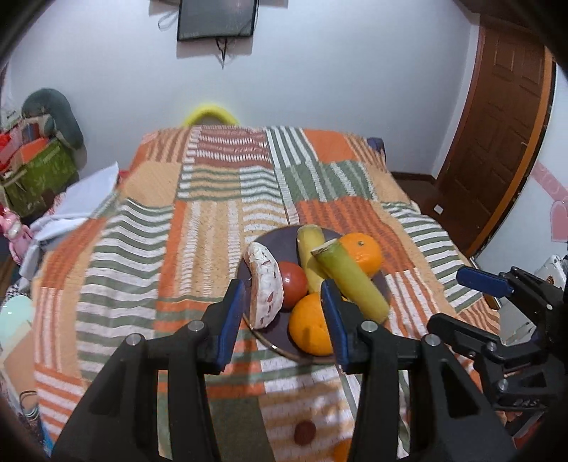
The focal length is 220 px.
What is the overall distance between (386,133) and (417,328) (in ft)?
5.285

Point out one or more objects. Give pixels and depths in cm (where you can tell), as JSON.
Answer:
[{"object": "wooden door", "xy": [497, 141]}, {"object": "small dark red fruit", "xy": [304, 431]}, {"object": "dark plate", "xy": [281, 242], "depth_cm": 29.5}]

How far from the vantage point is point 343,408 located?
0.155 metres

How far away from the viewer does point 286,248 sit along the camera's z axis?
0.292 metres

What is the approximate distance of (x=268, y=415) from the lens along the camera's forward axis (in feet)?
0.482

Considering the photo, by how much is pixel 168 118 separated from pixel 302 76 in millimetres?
818

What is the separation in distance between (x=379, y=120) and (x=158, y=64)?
1.494 metres

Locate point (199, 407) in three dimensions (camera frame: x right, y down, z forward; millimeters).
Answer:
(-23, 48, 40)

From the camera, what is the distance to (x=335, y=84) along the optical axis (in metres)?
1.117

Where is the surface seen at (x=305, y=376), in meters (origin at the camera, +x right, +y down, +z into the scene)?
(0.020, 0.147, 0.182)

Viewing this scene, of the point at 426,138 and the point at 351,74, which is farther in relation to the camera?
the point at 426,138

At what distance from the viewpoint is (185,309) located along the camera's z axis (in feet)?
0.694

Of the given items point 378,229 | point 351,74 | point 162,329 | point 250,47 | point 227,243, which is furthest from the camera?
point 351,74

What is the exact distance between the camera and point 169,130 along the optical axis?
0.494 meters

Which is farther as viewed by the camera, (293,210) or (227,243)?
(293,210)

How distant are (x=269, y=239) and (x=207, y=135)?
1.158ft

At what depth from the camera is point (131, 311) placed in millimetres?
189

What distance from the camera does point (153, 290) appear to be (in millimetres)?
216
